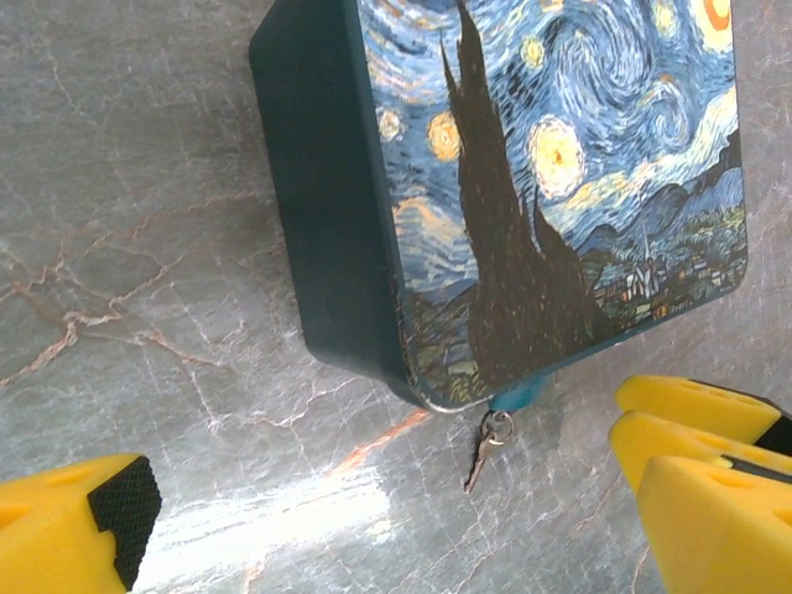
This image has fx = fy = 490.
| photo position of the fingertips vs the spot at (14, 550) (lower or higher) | higher |
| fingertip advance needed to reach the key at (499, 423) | 11.4 centimetres |
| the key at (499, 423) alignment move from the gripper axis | 4.9 centimetres right, 8.3 centimetres down |
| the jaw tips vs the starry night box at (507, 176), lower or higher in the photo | lower |
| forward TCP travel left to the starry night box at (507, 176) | 6.1 centimetres |
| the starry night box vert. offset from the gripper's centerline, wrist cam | 4.5 centimetres up |
